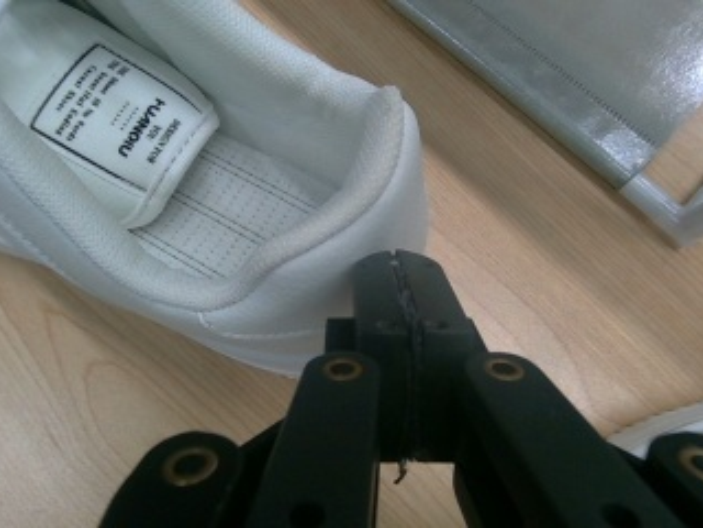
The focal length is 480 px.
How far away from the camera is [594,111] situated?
0.684 feet

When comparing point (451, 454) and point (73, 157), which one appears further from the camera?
point (73, 157)

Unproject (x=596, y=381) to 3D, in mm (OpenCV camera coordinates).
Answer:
(93, 45, 180)

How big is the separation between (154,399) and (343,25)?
0.597 ft

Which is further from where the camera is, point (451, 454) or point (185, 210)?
point (185, 210)

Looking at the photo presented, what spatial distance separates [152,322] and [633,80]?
23.2 centimetres

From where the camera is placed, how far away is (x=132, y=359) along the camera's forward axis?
178 mm

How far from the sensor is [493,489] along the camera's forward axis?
65mm

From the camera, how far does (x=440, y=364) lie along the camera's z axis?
0.265ft

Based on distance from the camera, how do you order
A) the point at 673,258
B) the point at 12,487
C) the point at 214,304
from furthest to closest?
the point at 673,258
the point at 12,487
the point at 214,304

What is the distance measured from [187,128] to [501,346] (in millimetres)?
142

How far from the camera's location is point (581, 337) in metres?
0.184

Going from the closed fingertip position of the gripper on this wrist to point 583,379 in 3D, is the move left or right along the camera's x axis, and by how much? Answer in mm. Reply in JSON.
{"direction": "right", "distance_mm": 79}

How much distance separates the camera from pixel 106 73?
16.8 centimetres

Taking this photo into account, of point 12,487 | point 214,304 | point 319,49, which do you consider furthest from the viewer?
point 319,49

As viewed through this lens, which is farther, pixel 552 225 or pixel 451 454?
pixel 552 225

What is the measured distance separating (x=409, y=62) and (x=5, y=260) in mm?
190

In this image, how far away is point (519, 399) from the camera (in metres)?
0.066

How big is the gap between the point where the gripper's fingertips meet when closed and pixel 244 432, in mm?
92

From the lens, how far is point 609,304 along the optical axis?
0.188m

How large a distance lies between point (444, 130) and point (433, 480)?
0.141 m

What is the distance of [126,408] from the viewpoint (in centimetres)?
17.3

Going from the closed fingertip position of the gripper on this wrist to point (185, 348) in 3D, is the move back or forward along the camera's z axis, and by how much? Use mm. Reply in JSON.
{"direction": "forward", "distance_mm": 67}

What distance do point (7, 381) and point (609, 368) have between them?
0.226 m

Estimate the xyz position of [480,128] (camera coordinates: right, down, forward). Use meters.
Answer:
(0.056, -0.059, 0.209)

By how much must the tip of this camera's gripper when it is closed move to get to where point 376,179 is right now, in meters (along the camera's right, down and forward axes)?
(-0.003, -0.029, 0.002)

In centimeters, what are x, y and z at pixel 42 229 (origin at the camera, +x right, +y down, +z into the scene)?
(-8.5, -0.9, 13.0)
